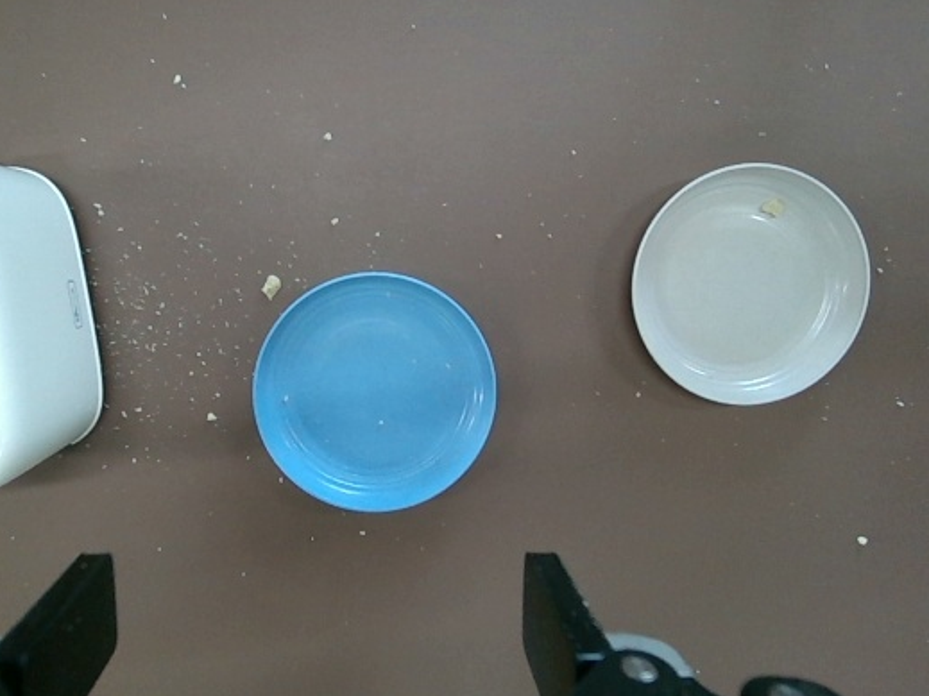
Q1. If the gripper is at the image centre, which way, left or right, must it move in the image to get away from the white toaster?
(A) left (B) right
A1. (B) right

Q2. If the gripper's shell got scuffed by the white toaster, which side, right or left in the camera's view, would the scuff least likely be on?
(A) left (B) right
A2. (B) right

